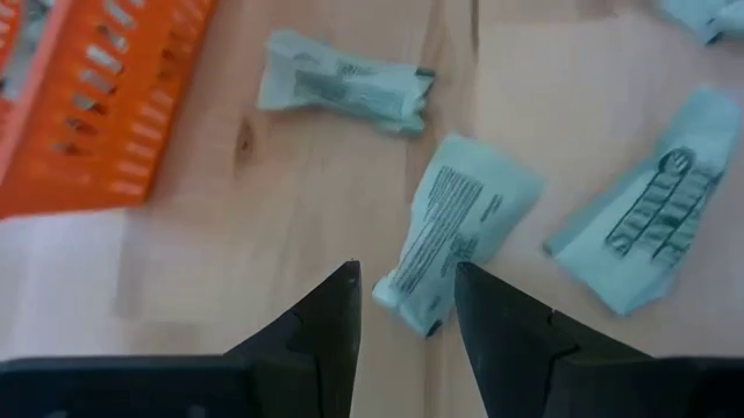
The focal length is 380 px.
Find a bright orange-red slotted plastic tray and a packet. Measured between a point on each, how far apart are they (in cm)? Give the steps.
Bright orange-red slotted plastic tray: at (86, 123), depth: about 10.7 cm
Packet: at (479, 191), depth: about 11.8 cm
Difference in the image plane: about 11.7 cm
Depth difference = 11.8 - 10.7 = 1.1 cm
Distance = sqrt(difference in the image plane^2 + depth difference^2) = sqrt(11.7^2 + 1.1^2) = 11.8 cm
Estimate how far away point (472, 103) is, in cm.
12.6
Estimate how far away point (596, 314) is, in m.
0.111
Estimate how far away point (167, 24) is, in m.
0.127
